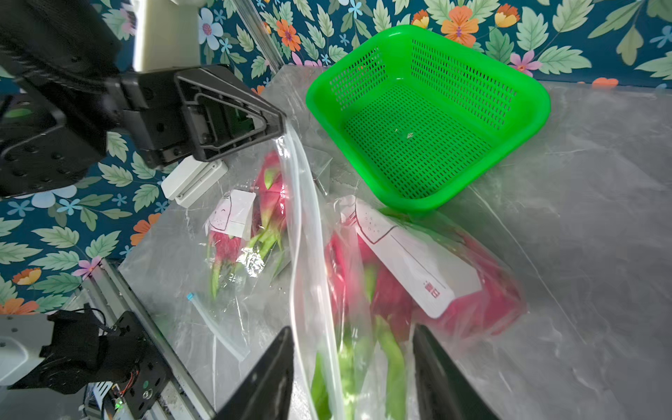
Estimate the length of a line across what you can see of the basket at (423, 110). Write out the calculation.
Real span ≈ 26.3 cm
Edges: (351, 162), (489, 57)
Span in the image = √((489 − 351)² + (162 − 57)²) = 173 px
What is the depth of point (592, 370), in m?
0.250
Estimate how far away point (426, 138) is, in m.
0.453
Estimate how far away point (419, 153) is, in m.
0.444
